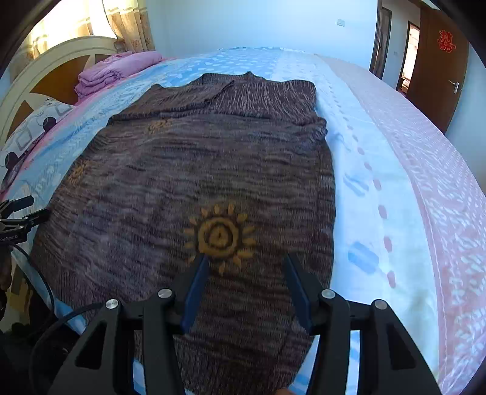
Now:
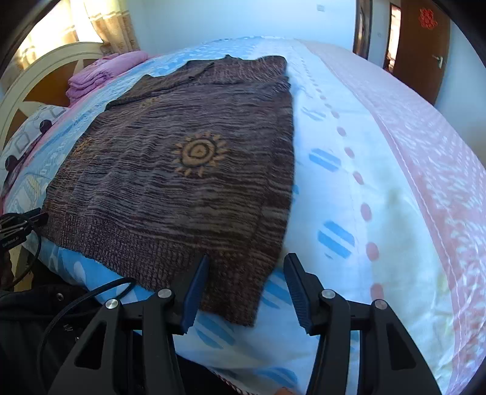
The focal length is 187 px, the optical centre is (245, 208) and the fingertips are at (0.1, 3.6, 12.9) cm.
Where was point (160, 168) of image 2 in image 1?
[170, 252]
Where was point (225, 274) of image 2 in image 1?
[248, 385]
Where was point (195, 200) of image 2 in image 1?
[216, 307]
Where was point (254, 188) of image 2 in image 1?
[286, 299]
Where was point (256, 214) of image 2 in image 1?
[285, 330]
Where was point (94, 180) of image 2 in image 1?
[90, 234]
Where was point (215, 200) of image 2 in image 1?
[240, 312]
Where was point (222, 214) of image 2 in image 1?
[248, 330]
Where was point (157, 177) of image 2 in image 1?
[166, 266]
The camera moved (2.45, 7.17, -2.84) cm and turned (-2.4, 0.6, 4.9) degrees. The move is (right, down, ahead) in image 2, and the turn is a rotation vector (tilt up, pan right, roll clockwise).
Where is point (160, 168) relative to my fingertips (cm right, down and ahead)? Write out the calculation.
Match in image 1: (170, 252)
Lens distortion: too large to triangulate
Depth ≈ 16.5 cm
Right of the camera ≈ -8.2 cm
Down from the camera ≈ -3.9 cm
Offset = (right, down, depth) - fingertips = (-8.2, -3.9, 16.5) - (0.1, 3.6, 12.9) = (-8.3, -7.5, 3.6) cm
Would closing now pinch that exact spot? no
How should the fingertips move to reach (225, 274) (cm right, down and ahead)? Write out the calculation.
Match in image 1: (248, 385)
Lens distortion: too large to triangulate
Depth ≈ 11.9 cm
Right of the camera ≈ -1.3 cm
Down from the camera ≈ 4.4 cm
Offset = (right, down, depth) - fingertips = (-1.3, 4.4, 11.9) - (0.1, 3.6, 12.9) = (-1.4, 0.8, -1.0) cm
Would closing now pinch that exact spot? yes
